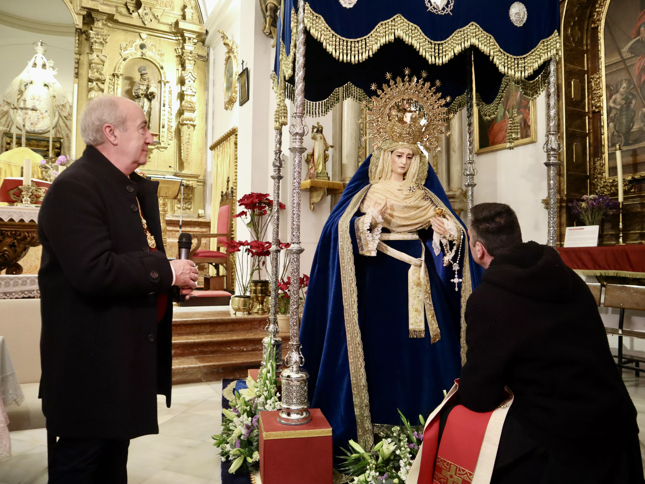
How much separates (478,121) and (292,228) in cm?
499

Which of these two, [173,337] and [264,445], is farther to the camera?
[173,337]

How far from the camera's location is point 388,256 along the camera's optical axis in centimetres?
301

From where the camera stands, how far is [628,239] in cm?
541

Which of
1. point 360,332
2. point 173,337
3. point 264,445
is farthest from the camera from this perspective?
point 173,337

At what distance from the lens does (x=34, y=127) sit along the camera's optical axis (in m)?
9.37

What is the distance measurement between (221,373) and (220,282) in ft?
12.1

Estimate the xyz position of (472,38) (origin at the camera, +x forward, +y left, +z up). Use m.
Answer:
(3.08, -0.93, 1.26)

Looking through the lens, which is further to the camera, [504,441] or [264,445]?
[264,445]

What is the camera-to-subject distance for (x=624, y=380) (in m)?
4.73

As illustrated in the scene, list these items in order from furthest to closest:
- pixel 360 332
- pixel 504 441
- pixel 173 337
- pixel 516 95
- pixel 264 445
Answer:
pixel 516 95 → pixel 173 337 → pixel 360 332 → pixel 264 445 → pixel 504 441

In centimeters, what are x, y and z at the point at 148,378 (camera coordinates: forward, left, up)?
(166, 59, -46)

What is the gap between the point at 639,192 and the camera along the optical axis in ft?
17.4

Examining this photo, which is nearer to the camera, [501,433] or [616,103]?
[501,433]

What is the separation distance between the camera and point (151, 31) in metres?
10.5

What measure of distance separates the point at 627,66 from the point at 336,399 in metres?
5.10

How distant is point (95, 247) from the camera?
1.51 meters

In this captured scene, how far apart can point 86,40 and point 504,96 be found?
329 inches

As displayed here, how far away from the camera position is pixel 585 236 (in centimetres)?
515

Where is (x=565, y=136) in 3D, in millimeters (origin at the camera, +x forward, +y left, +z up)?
(5717, -2796, 1209)

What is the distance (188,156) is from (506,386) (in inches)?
384

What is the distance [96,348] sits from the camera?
5.21 ft

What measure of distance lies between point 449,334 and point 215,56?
31.0ft
